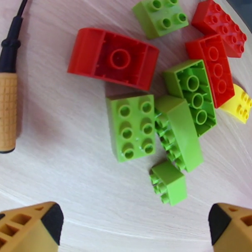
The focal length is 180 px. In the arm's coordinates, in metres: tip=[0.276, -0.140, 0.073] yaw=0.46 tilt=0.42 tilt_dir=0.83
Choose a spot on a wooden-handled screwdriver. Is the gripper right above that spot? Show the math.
Wooden-handled screwdriver: pixel (4, 111)
Spot straight below the gripper: (106, 162)
Offset right in the picture ≈ -0.073 m
Offset up in the picture ≈ 0.057 m
Picture right, in the arm's axes = (cos(yaw), sin(yaw)) = (cos(0.46), sin(0.46)) = (0.896, 0.444)
Picture up, in the arm's axes = (-sin(yaw), cos(yaw)) = (-0.444, 0.896)
Move = offset right × picture right + offset up × picture up = -0.073 × (0.896, 0.444) + 0.057 × (-0.444, 0.896) = (-0.091, 0.019) m
Goal = tip + move = (0.276, -0.140) + (-0.091, 0.019) = (0.185, -0.121) m
Length of the move = √((-0.091)² + 0.019²) = 0.093 m
Lined up (within 0.02 m)? 0.093 ≥ 0.02, so no
